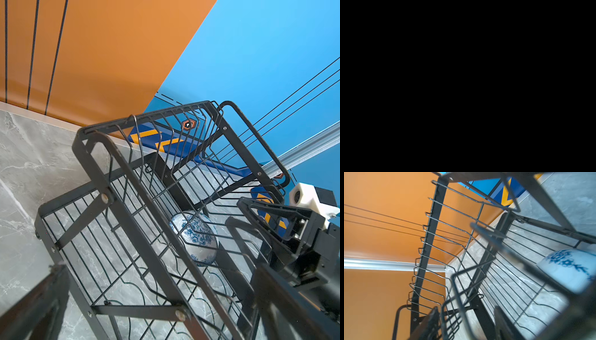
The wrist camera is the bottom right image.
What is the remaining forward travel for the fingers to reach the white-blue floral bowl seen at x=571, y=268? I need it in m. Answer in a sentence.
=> Projected onto the approach axis, the distance from the fingertips to the white-blue floral bowl seen at x=571, y=268 comes to 0.027 m.
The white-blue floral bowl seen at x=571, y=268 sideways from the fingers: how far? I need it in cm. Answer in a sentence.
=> The horizontal offset in the image from the tool tip to the white-blue floral bowl seen at x=571, y=268 is 11.8 cm to the right.
